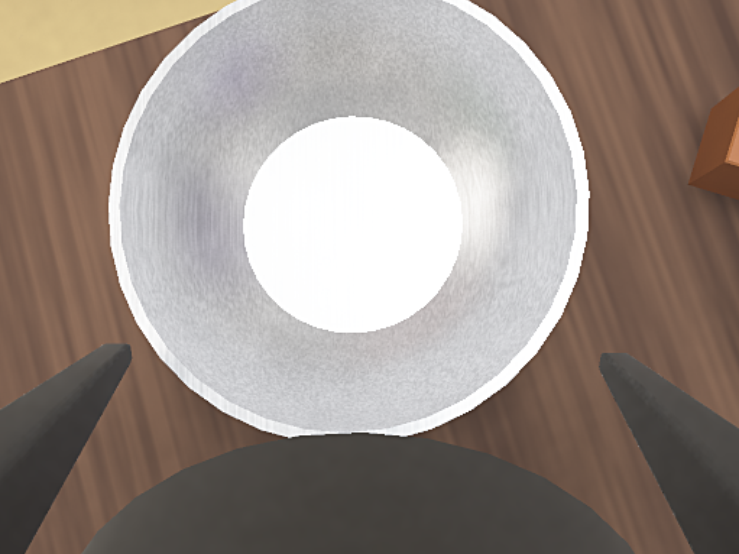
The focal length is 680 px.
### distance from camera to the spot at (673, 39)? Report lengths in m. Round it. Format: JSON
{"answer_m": 0.21}

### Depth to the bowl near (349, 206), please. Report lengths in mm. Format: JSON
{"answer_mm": 209}

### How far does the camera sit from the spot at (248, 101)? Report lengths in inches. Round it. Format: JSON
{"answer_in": 8}

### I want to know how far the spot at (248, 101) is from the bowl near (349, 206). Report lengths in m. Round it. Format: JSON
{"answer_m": 0.04}

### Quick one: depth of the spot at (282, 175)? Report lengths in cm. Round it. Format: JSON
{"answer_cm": 21}

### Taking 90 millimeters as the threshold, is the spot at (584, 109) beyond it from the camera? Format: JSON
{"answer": true}

